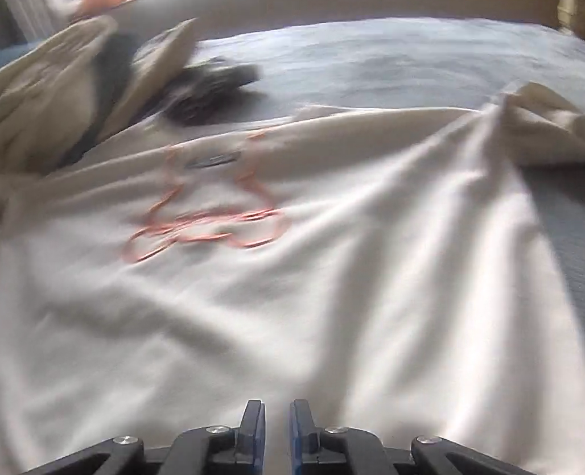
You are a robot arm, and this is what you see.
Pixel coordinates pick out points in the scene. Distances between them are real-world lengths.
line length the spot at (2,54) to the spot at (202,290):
926mm.
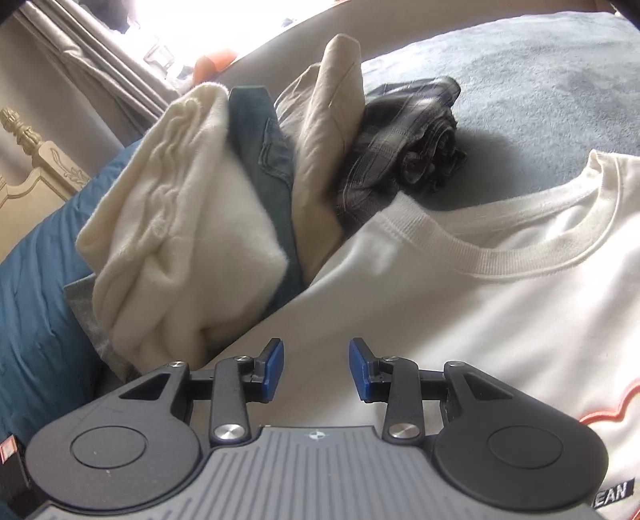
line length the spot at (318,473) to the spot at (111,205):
250mm.
